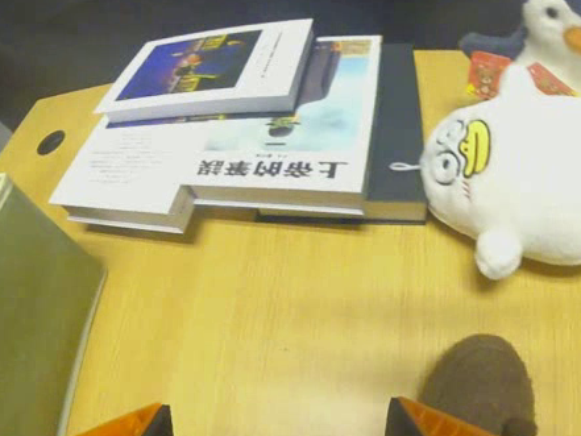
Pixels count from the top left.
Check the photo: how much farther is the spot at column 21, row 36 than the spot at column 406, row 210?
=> That's about 11.5 in.
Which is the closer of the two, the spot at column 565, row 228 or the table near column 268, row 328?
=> Going with the spot at column 565, row 228.
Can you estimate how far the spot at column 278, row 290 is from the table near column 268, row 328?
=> Roughly 1.6 in in a straight line.
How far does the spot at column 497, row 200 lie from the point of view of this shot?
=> Roughly 11.6 in from the viewpoint.
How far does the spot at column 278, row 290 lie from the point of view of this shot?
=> Somewhere near 15.1 in.
